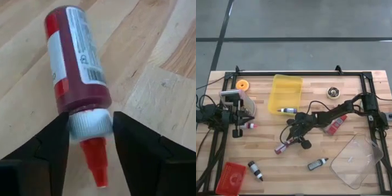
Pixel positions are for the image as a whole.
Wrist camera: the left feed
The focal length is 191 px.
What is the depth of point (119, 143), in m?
0.096
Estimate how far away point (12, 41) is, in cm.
19.4
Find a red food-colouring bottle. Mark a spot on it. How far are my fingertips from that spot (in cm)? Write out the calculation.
Where the fingertips would meet: pixel (96, 124), depth ≈ 10.9 cm
Red food-colouring bottle: pixel (72, 62), depth ≈ 10.9 cm
Forward = object depth - fingertip depth = 10.9 - 10.9 = 0.0 cm
Right of the fingertips ≈ -1.4 cm
Down from the fingertips ≈ -3.5 cm
Straight-line distance = sqrt(forward^2 + right^2 + down^2) = sqrt(0.0^2 + (-1.4)^2 + (-3.5)^2) = 3.8 cm
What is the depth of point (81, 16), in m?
0.128
